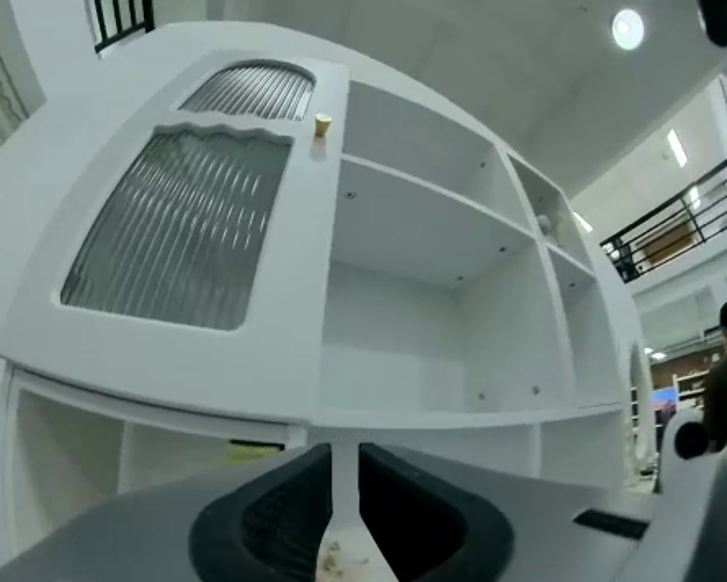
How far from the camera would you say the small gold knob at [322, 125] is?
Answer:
28.9 centimetres.
